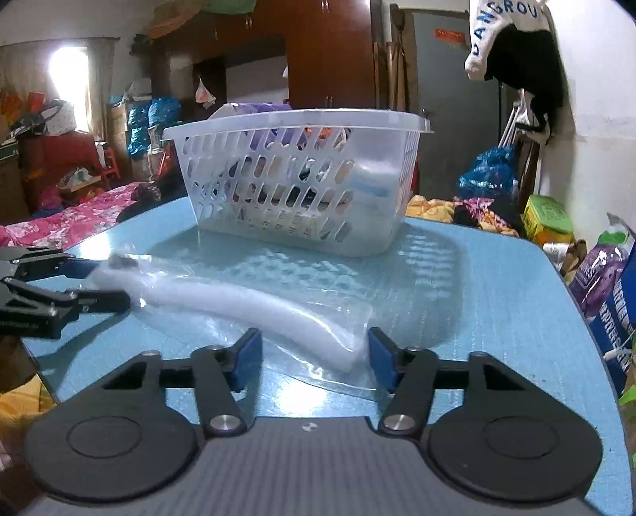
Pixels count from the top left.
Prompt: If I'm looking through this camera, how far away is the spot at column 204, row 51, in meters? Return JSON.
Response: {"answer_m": 2.380}

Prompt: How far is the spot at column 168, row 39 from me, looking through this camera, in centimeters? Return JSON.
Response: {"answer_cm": 242.0}

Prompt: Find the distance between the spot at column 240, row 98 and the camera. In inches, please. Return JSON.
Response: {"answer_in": 117.2}

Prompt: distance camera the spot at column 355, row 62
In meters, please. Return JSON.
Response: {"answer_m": 1.993}

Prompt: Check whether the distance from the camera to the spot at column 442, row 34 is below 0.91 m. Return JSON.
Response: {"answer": false}

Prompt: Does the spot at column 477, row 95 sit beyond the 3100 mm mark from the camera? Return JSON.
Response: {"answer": false}

